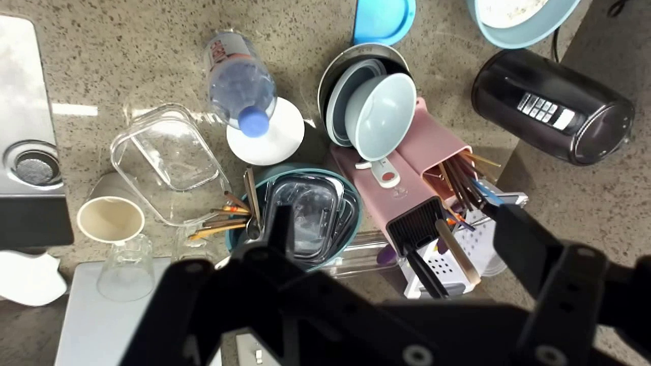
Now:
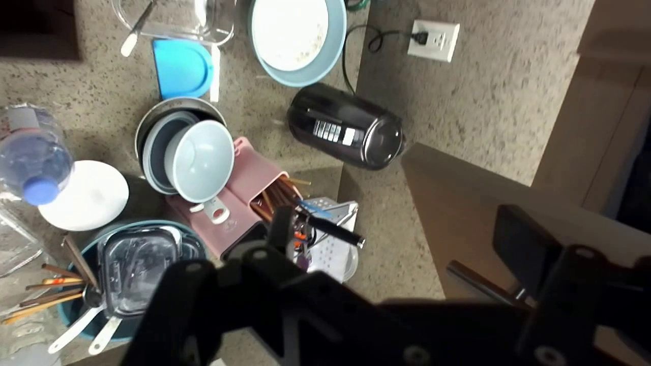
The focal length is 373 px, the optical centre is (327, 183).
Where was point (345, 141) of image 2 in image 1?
[557, 124]
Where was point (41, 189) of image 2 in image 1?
[255, 120]
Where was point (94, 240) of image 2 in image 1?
[267, 178]
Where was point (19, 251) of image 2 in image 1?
[200, 171]
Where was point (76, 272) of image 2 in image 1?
[246, 203]
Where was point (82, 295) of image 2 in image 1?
[246, 225]
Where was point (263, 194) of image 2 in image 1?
[440, 166]
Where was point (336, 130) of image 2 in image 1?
[550, 109]
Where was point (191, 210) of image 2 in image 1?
[356, 166]
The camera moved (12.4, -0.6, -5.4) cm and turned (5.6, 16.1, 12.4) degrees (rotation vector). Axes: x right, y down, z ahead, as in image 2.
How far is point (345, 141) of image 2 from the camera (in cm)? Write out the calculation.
In image 1: (557, 124)
Lens distortion: small
Corrected for the turn = (557, 124) rotated by (-5.6, -16.1, -12.4) degrees = (418, 134)
Disparity in x = 418 - 345 = 73 px
Pixels from centre = 418 - 327 = 91 px
Depth = (focal length * move right - pixels from centre * move ahead) / disparity = (373 * 12.4 - 91 * (-5.4)) / 73 = (4625.2 - (-491.4)) / 73 = 5116.6 / 73 = 70.1 cm
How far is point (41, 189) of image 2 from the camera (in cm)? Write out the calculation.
In image 1: (255, 120)
Lens distortion: small
Corrected for the turn = (255, 120) rotated by (-5.6, -16.1, -12.4) degrees = (129, 183)
Disparity in x = 129 - 41 = 88 px
Pixels from centre = 129 - 327 = -198 px
Depth = (focal length * move right - pixels from centre * move ahead) / disparity = (373 * 12.4 - (-198) * (-5.4)) / 88 = (4625.2 - 1069.2) / 88 = 3556 / 88 = 40.4 cm
